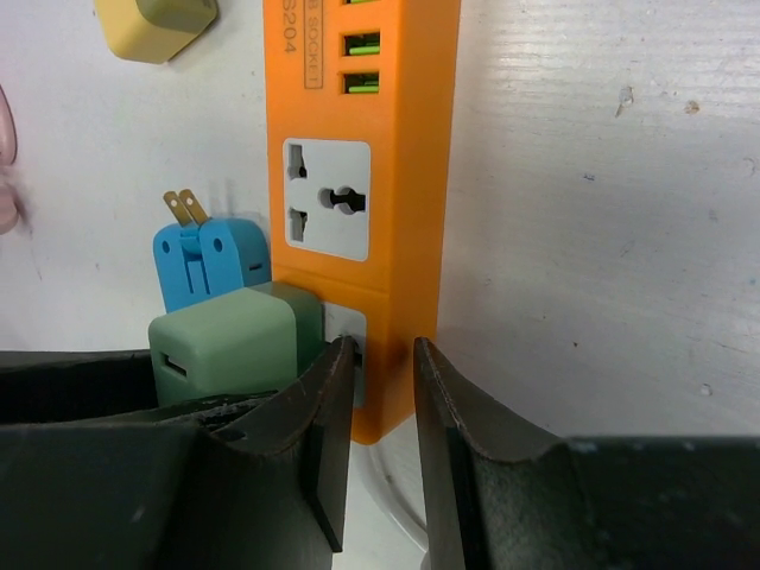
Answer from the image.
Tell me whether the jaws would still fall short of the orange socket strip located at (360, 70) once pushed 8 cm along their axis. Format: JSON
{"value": false}
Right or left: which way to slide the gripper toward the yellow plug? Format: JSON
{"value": "left"}
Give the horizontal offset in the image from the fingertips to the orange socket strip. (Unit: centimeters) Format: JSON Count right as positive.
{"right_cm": -0.6}
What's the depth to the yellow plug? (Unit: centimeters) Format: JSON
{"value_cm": 17.7}
